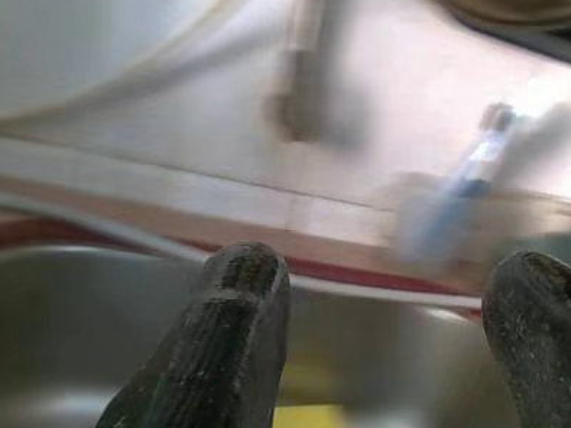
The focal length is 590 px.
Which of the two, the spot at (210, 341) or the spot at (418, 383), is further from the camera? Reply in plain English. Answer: the spot at (418, 383)
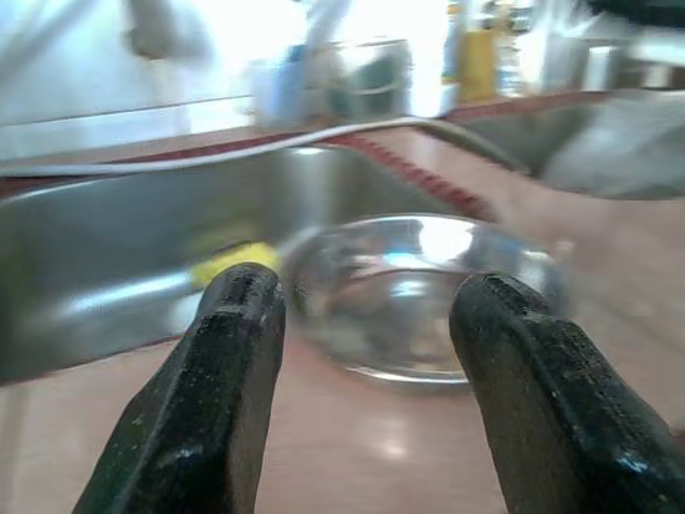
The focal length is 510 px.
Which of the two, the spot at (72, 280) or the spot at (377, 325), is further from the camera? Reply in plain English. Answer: the spot at (72, 280)
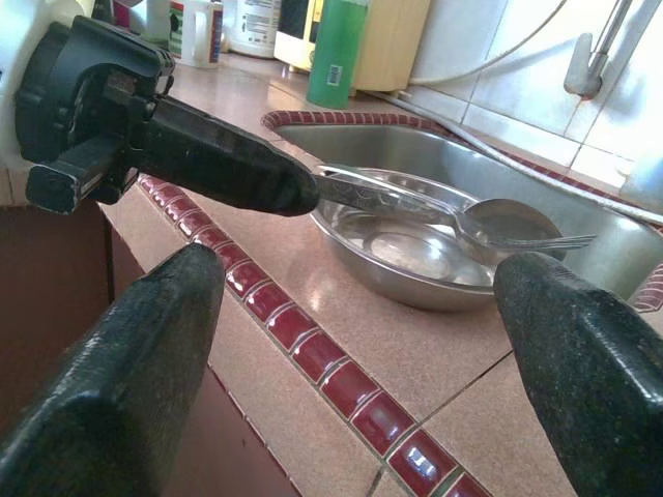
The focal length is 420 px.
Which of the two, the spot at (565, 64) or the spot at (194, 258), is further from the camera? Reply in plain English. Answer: the spot at (565, 64)
